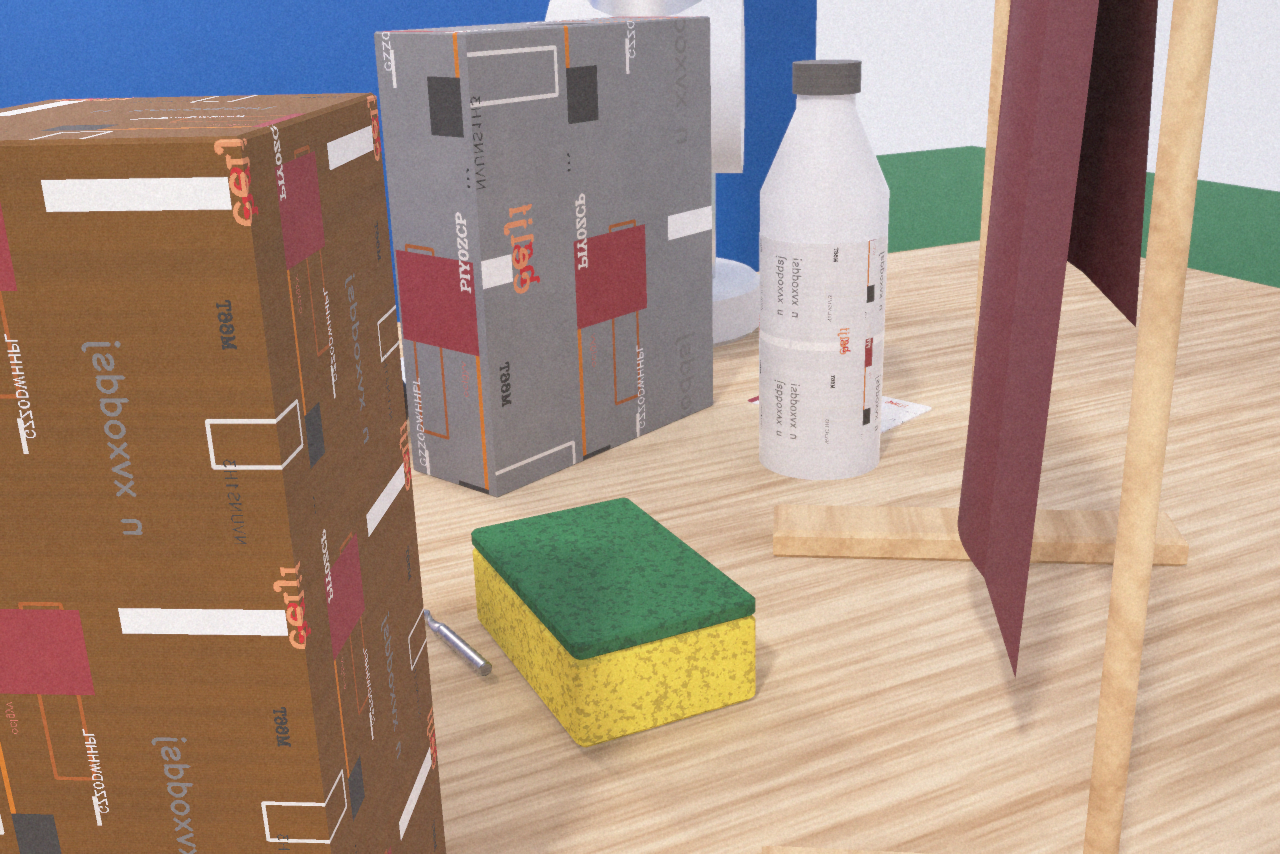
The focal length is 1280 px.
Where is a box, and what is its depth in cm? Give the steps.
Location: (548, 237)
Opposite edges: (541, 21), (569, 466)
Size in the image = √((569 − 541)² + (466 − 21)²) = 446 px
Real size ≈ 20.5 cm
Distance = focal length × real size ÷ size in the image = 1280 × 20.5 ÷ 446 = 58.8 cm
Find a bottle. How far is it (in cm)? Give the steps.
Location: (822, 284)
Opposite edges: (820, 479), (826, 60)
Size in the image = √((826 − 820)² + (479 − 60)²) = 419 px
Real size ≈ 18.7 cm
Distance = focal length × real size ÷ size in the image = 1280 × 18.7 ÷ 419 = 57.1 cm
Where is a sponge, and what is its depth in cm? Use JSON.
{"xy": [614, 619], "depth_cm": 39.3}
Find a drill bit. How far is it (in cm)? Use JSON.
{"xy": [458, 645], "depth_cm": 44.7}
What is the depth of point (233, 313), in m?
0.20
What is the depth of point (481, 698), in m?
0.42
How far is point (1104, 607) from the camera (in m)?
0.47
